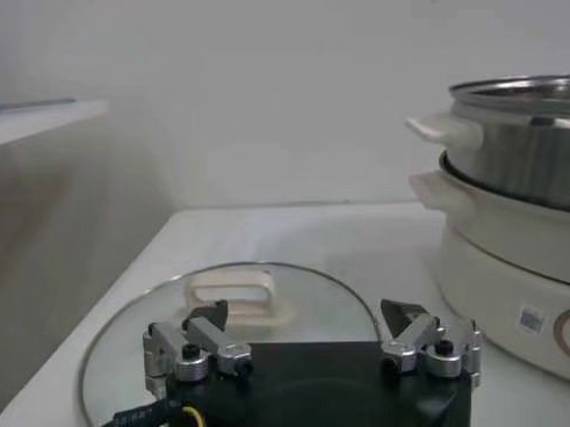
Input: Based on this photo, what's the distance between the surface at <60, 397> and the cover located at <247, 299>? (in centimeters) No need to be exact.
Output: About 18 cm
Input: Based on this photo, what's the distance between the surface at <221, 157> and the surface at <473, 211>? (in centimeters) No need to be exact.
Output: About 46 cm
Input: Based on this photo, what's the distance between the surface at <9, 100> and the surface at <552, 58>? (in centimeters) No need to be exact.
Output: About 90 cm
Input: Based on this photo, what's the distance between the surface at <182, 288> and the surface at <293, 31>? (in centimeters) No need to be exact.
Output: About 42 cm
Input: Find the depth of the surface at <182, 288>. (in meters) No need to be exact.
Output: About 0.47 m
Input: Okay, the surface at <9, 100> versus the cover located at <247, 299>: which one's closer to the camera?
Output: The cover located at <247, 299>
